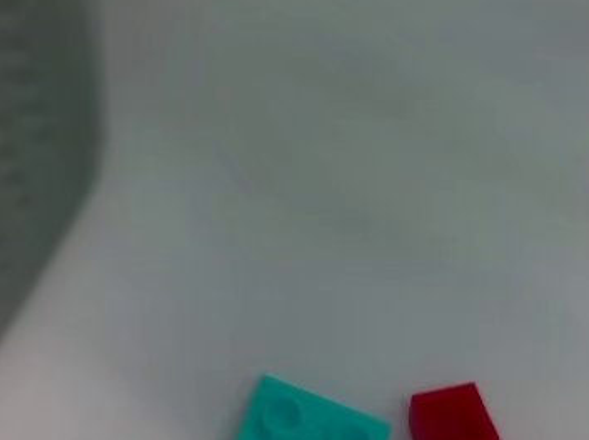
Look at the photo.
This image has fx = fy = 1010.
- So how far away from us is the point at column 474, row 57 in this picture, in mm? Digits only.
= 276
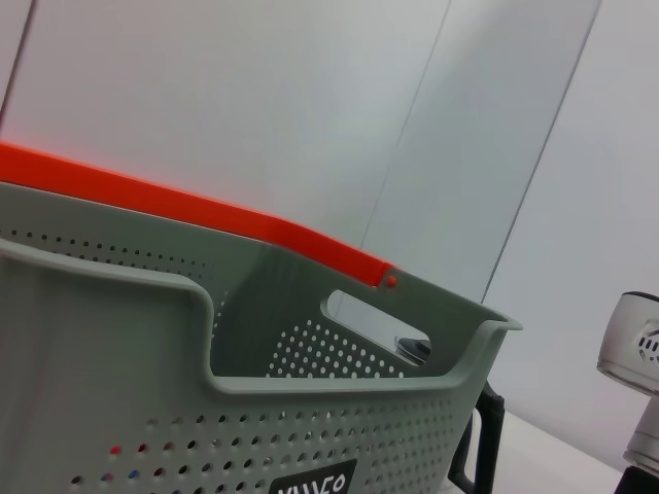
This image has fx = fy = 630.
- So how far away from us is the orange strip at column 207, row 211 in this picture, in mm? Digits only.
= 503
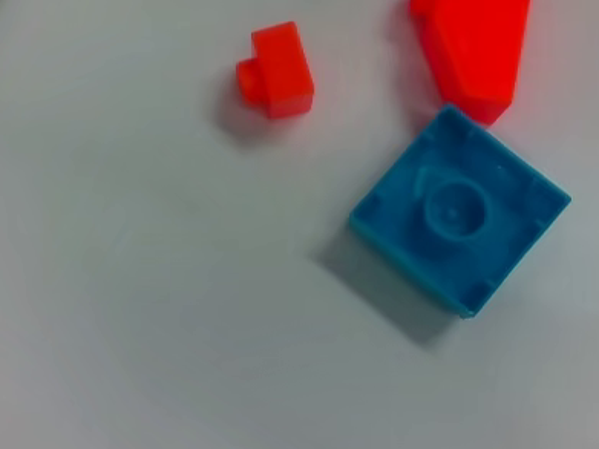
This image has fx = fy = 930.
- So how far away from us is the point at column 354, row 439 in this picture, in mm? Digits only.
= 194
